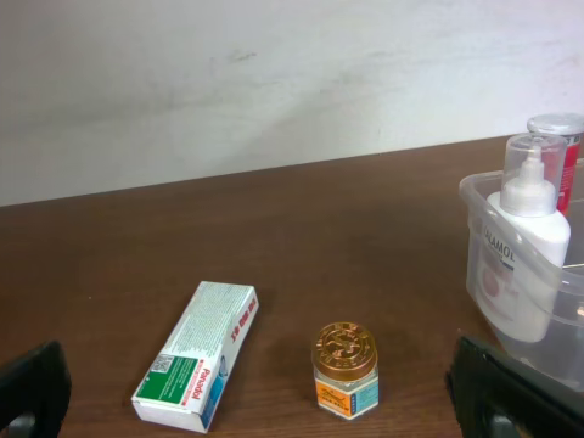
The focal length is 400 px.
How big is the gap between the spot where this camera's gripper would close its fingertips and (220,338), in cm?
20.1

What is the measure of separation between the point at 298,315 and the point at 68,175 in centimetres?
48.5

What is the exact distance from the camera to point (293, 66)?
55.5 centimetres

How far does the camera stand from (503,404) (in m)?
0.08

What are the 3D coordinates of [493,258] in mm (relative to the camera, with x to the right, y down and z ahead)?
(137, 27, 280)

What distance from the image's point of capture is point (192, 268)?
416 mm

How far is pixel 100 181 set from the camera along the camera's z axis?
2.044 feet

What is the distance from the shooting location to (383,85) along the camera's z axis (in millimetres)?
575

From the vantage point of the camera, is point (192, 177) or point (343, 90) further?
point (192, 177)

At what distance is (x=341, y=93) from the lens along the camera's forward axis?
577 mm

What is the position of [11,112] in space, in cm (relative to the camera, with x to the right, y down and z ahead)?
(-42.3, -16.1, 56.2)

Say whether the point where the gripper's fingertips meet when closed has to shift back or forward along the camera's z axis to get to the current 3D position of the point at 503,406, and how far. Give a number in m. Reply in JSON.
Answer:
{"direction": "back", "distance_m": 0.017}

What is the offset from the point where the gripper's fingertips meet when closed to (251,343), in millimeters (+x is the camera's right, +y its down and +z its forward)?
(-26, 67, 224)

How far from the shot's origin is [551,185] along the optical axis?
0.843ft

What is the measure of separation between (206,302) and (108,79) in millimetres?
402

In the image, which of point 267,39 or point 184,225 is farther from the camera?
point 267,39

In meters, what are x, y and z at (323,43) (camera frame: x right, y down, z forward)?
(0.041, -0.240, 0.543)

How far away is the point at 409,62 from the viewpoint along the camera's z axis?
1.841 ft

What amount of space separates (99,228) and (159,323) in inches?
9.52

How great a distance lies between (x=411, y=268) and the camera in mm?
377

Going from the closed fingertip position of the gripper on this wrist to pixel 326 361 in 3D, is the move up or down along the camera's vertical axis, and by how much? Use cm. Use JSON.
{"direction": "down", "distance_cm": 5.1}

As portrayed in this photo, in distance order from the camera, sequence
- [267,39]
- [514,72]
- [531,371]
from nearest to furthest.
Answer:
[531,371] < [267,39] < [514,72]

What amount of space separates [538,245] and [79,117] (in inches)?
23.39

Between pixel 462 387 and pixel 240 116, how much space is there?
54.1 centimetres

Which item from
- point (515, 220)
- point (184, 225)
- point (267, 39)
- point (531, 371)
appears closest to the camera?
point (531, 371)

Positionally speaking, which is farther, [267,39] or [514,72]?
[514,72]

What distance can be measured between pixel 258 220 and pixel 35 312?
0.854ft
